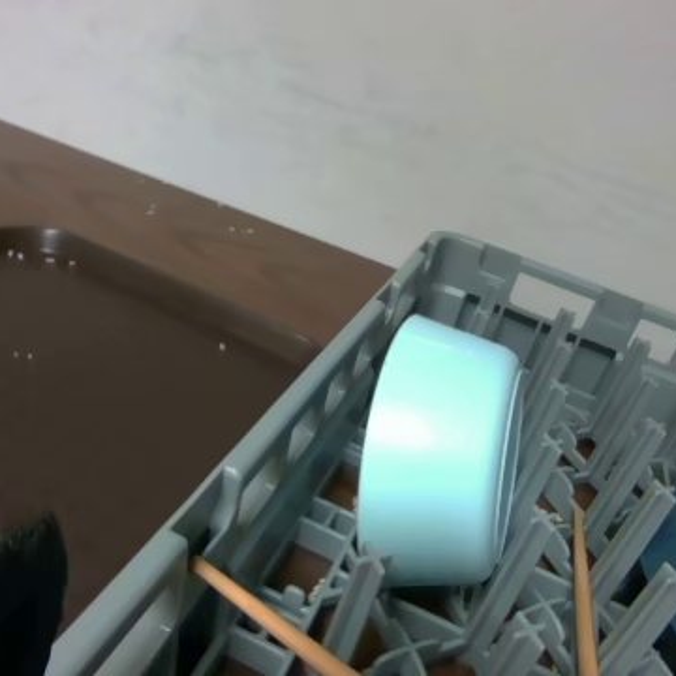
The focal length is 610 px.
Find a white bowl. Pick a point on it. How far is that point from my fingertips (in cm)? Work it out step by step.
Where the fingertips would meet: pixel (377, 558), depth ≈ 9.5 cm
White bowl: pixel (442, 434), depth ≈ 21.9 cm
Forward = object depth - fingertip depth = 21.9 - 9.5 = 12.4 cm
Right of the fingertips ≈ 2.3 cm
Down from the fingertips ≈ 0.1 cm
Distance = √(forward² + right² + down²) = √(12.4² + 2.3² + 0.1²) = 12.6 cm
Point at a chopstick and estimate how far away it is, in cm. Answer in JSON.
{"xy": [278, 622], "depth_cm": 18.5}
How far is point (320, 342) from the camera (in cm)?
47.7
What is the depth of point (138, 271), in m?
0.470
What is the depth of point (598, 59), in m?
0.516
